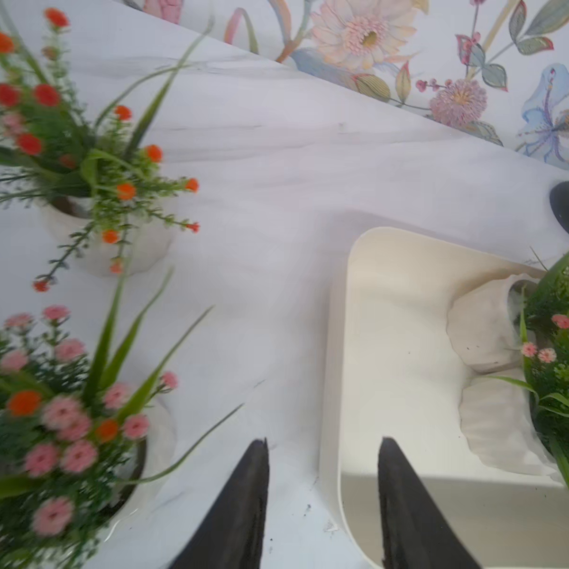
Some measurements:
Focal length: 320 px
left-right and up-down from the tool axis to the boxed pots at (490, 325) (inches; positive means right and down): 6.6, 3.9
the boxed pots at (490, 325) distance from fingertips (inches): 11.1
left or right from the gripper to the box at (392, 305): right
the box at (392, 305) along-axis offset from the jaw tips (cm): 25.3
